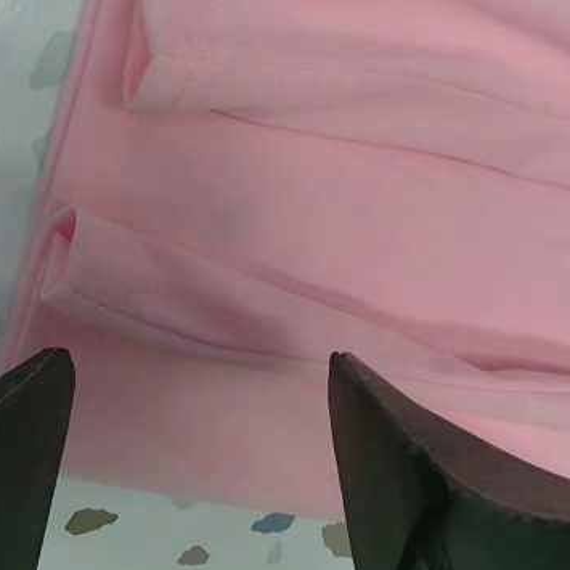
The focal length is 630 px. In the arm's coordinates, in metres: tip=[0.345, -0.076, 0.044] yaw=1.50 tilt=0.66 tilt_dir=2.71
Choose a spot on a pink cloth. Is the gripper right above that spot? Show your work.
Pink cloth: pixel (403, 119)
Where the gripper would land: (177, 328)
Offset right in the picture ≈ 0.070 m
Offset up in the picture ≈ 0.057 m
Picture right, in the arm's axes = (cos(yaw), sin(yaw)) = (cos(1.50), sin(1.50)) = (0.071, 0.997)
Picture up, in the arm's axes = (-sin(yaw), cos(yaw)) = (-0.997, 0.071)
Move = offset right * picture right + offset up * picture up = 0.070 * (0.071, 0.997) + 0.057 * (-0.997, 0.071) = (-0.052, 0.074) m
New position = tip + move = (0.345, -0.076) + (-0.052, 0.074) = (0.293, -0.002) m
Distance to move = sqrt((-0.052)^2 + 0.074^2) = 0.090 m
Lined up (within 0.02 m)? 0.090 >= 0.02, so no
